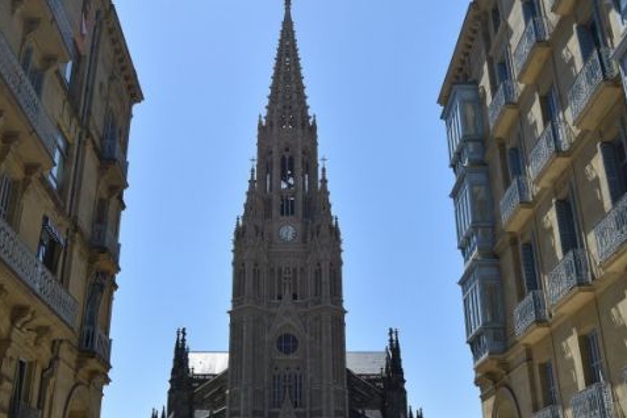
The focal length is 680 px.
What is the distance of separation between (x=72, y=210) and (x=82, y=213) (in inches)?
41.9

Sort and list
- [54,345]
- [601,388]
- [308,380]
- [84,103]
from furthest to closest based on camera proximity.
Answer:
[308,380] > [84,103] > [54,345] > [601,388]

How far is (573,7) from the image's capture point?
16.6m

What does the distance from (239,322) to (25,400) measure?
2084 inches

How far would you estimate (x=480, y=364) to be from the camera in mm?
21656

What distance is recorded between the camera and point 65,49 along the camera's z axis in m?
16.5

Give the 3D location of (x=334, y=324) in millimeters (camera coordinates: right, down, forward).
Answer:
(2104, 11657, 68993)

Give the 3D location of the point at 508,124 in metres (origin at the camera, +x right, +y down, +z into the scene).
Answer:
(5.81, -2.53, 20.78)

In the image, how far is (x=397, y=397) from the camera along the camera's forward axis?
231ft

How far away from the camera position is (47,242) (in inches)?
692

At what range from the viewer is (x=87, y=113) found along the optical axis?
20.7 metres

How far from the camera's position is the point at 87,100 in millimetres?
20906

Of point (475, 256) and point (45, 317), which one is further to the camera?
point (475, 256)

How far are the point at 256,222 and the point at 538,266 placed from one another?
187 feet

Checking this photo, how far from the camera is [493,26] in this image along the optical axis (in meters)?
23.2

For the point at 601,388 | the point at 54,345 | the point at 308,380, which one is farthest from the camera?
the point at 308,380

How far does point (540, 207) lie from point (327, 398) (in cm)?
5020

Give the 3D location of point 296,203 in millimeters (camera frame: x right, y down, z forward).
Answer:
(-1984, -652, 78102)

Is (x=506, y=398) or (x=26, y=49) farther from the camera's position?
(x=506, y=398)

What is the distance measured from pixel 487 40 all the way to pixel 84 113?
1349cm

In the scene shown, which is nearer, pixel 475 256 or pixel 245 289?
pixel 475 256

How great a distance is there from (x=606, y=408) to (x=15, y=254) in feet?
41.2

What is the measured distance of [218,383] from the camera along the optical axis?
71131 millimetres
